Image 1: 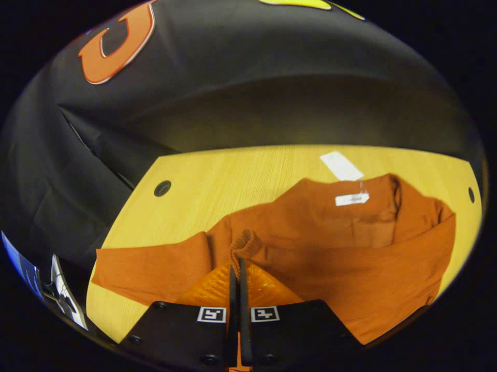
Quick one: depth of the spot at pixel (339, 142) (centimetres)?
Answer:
31.6
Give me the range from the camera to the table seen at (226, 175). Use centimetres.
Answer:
35.5
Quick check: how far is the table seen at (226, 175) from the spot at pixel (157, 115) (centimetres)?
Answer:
22.9
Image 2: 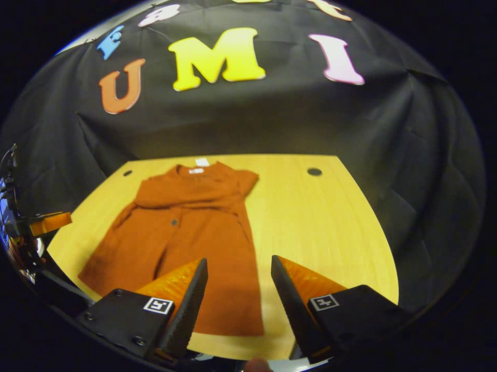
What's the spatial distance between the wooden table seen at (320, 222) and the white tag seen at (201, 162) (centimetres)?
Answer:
54.4
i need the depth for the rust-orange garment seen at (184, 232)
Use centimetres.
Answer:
36.8
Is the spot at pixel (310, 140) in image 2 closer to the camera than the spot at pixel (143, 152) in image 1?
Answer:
No.
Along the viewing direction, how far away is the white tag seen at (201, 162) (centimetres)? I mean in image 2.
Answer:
69.9
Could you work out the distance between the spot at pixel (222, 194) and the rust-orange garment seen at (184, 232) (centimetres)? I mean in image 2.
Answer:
16.4
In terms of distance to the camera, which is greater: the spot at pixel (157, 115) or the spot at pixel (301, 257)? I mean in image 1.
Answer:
spot at pixel (157, 115)
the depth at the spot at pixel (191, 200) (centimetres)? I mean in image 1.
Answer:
33.2
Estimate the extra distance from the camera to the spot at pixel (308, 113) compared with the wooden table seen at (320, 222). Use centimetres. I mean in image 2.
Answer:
17.7
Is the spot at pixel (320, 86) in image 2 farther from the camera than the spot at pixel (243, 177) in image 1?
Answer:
Yes.
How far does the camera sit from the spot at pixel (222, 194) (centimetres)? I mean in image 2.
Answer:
47.0
